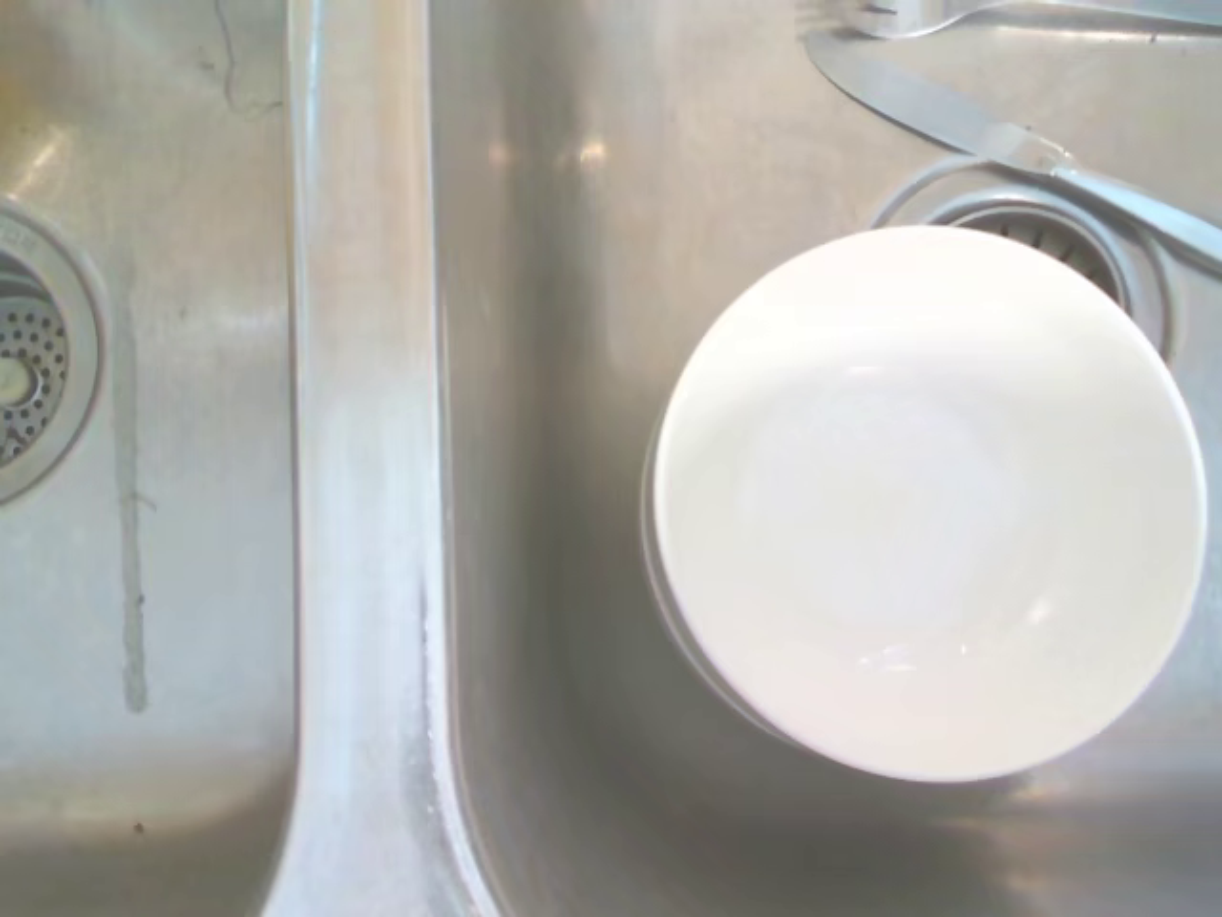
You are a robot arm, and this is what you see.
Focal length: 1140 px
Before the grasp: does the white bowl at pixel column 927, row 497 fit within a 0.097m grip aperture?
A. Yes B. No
B
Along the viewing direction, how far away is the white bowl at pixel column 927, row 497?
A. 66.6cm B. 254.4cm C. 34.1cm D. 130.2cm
C
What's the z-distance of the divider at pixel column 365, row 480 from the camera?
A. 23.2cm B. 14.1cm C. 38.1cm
A
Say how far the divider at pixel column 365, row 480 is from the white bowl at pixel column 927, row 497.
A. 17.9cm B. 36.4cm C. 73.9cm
A
